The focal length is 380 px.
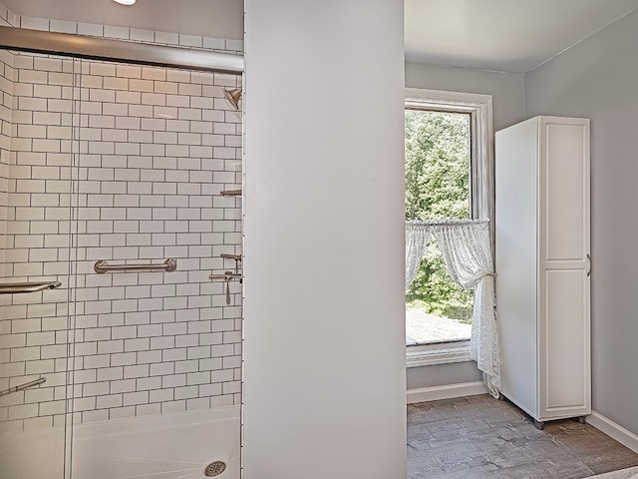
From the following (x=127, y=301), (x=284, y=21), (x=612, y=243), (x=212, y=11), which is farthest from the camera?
(x=612, y=243)

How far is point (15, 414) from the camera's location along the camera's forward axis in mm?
1468

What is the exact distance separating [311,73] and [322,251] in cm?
56

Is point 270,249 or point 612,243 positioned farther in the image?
point 612,243

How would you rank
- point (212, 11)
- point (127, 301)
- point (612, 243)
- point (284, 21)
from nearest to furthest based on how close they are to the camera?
1. point (284, 21)
2. point (212, 11)
3. point (127, 301)
4. point (612, 243)

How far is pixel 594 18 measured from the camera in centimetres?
229

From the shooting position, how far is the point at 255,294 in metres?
1.18

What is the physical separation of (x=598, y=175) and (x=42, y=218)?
3069mm

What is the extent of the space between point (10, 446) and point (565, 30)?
356cm

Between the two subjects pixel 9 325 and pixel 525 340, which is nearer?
pixel 9 325

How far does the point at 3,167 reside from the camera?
1508mm

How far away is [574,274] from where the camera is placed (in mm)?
2492

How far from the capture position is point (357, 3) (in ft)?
4.05

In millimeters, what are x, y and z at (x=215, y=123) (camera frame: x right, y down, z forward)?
(-439, -494, 1630)

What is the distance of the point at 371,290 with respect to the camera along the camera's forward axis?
1.26 m

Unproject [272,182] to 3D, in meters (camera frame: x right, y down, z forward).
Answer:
(-0.14, -0.18, 1.19)

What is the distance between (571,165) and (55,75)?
284 cm

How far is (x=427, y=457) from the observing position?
86.1 inches

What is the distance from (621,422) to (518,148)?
1807 millimetres

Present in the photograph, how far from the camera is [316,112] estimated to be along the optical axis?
1206 millimetres

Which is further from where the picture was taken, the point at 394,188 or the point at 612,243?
the point at 612,243

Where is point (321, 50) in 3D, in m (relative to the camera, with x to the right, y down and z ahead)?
(0.01, -0.60, 1.21)

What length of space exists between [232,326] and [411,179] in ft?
6.39
